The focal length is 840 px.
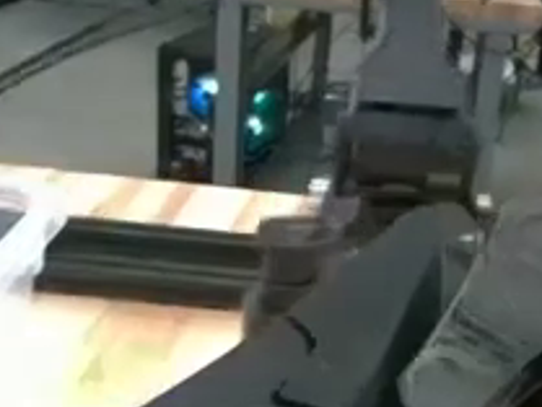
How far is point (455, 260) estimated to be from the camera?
0.300 feet

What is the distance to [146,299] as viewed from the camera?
0.60 meters

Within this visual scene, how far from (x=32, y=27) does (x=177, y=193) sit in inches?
143.70

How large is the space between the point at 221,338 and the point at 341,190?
117 mm

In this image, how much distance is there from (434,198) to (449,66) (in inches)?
3.30

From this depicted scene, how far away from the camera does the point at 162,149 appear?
7.895ft

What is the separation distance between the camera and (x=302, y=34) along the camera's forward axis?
2.58 metres

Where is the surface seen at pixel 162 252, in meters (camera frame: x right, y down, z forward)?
(-0.070, 0.032, 0.625)

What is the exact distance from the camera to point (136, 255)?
0.62 m

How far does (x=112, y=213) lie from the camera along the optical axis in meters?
0.71

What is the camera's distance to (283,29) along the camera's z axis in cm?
241.2

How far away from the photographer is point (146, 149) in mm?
2879

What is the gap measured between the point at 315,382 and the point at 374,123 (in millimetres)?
446

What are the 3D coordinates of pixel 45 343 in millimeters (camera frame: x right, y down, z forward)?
(-127, 80, 555)

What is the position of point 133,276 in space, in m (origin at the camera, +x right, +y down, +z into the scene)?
(-0.085, 0.046, 0.599)

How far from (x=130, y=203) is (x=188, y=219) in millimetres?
55

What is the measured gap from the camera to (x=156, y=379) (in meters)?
0.52
